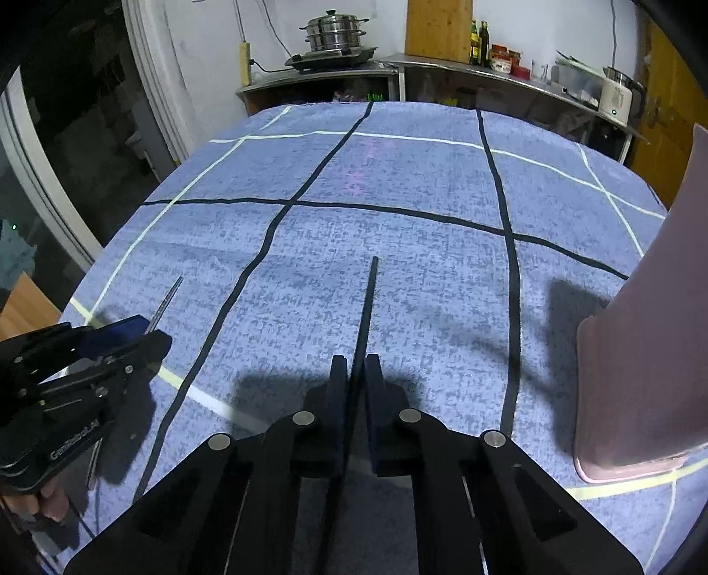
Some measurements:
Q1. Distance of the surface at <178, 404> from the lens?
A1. 12.0 centimetres

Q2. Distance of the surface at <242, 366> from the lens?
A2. 13.1 centimetres

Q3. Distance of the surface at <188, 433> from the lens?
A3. 11.0 centimetres

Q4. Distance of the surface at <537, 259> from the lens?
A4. 14.7 centimetres

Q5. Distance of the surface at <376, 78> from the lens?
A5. 81.9 centimetres

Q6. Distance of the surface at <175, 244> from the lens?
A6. 19.7 centimetres

